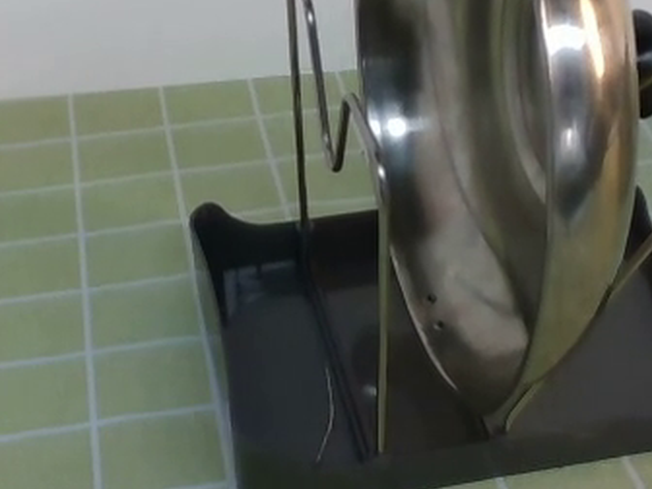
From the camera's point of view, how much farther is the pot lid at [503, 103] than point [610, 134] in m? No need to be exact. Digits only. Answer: 0.12
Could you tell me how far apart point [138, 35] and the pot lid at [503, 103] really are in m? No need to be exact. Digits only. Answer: 0.26
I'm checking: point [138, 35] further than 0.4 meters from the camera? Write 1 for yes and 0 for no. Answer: 1
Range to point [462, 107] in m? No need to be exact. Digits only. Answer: 0.47
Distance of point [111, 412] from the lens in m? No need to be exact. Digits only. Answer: 0.46
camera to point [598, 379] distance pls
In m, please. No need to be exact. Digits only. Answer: 0.48
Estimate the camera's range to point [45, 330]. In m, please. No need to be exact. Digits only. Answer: 0.50
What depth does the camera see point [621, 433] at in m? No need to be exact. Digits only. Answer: 0.43
